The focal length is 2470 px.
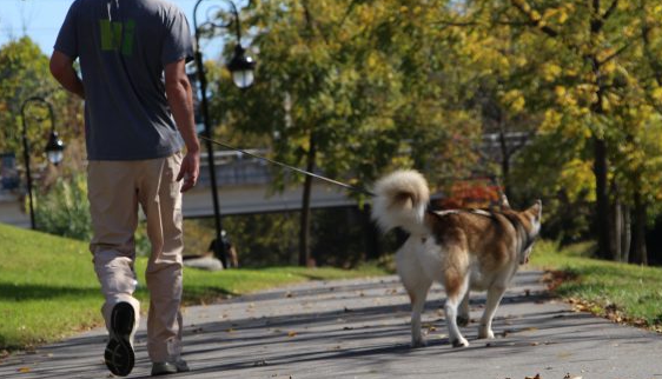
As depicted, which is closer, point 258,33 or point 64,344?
point 64,344

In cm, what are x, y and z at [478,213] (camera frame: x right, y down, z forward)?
(112, 18, 1875)

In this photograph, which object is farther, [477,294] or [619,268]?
[619,268]

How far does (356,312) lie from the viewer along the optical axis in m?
27.2

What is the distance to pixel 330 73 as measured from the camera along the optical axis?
76707 mm

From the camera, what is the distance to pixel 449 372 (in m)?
14.6

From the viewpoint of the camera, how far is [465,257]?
17699 mm

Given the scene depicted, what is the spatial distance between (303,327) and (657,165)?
49.2 meters

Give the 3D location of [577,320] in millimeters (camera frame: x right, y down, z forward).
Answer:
(2091, 1113, 20898)

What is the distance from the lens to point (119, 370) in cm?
1288

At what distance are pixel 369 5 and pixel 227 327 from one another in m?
19.1

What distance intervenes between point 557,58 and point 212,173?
2096cm

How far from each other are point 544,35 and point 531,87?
4.08ft

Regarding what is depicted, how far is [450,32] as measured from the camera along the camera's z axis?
137 feet

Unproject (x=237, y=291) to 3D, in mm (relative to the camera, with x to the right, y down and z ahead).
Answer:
(-1640, 1785, 43200)

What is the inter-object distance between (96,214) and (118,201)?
18 centimetres

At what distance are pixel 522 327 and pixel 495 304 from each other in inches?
72.9

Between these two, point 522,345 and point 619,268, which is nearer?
point 522,345

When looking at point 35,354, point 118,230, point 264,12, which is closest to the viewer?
point 118,230

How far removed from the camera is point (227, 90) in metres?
78.0

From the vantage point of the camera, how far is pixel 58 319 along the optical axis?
2595 centimetres

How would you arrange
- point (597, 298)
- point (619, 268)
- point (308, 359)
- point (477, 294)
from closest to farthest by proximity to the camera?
point (308, 359) < point (597, 298) < point (477, 294) < point (619, 268)

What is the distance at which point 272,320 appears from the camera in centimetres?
2614
